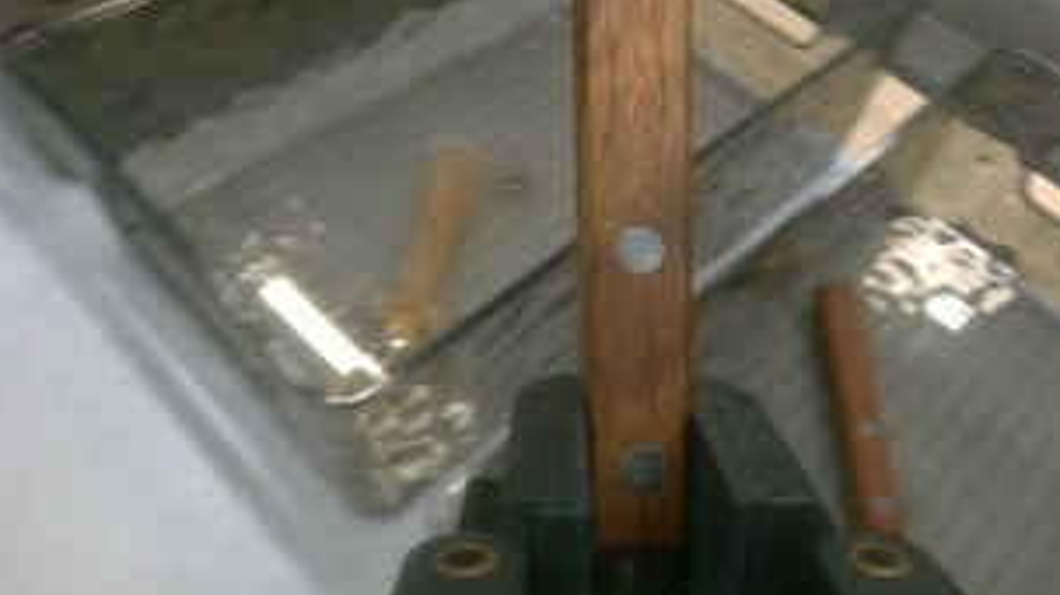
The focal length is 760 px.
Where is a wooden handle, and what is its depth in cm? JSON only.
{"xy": [610, 113], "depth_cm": 7.9}
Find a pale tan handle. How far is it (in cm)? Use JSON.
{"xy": [453, 180], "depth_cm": 28.0}
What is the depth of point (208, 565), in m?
0.220
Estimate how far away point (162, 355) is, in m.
0.252
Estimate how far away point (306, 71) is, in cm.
28.6
